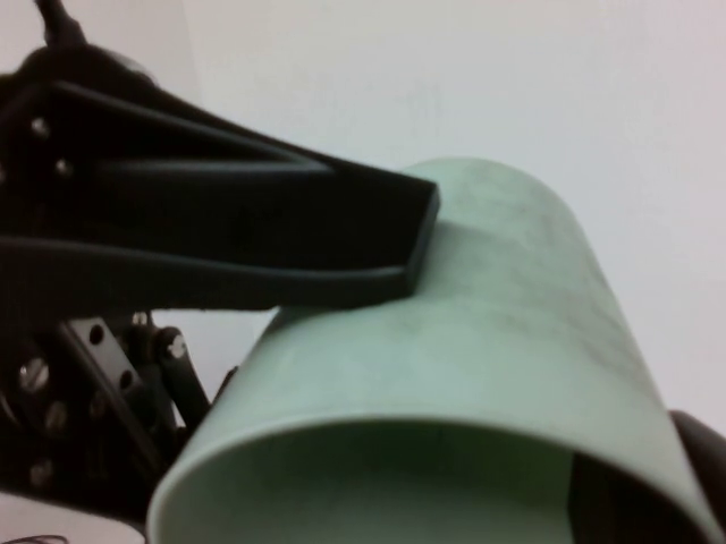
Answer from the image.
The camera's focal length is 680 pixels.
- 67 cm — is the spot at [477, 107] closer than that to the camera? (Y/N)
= Y
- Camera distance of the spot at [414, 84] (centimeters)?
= 53.8
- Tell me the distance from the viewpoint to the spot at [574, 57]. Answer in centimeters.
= 48.4
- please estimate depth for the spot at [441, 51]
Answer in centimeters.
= 52.3
